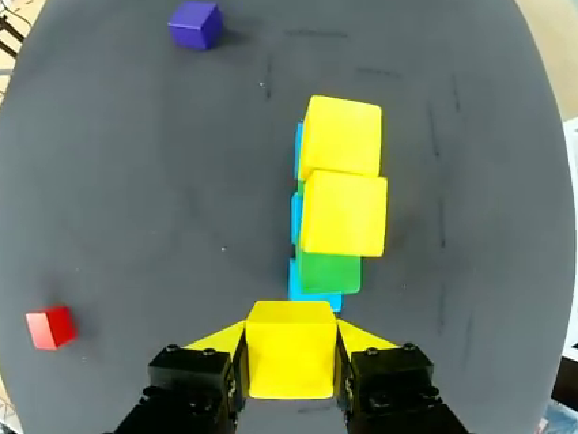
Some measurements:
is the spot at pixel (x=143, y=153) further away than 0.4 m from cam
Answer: no
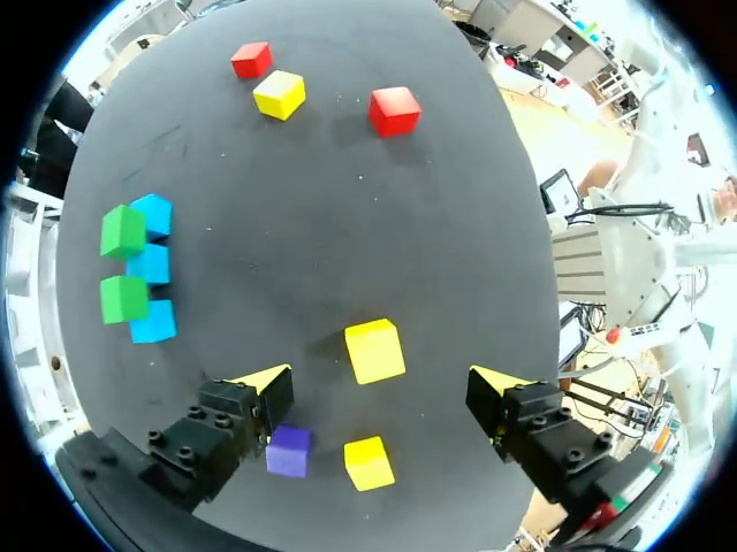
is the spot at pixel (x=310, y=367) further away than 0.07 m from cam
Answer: yes
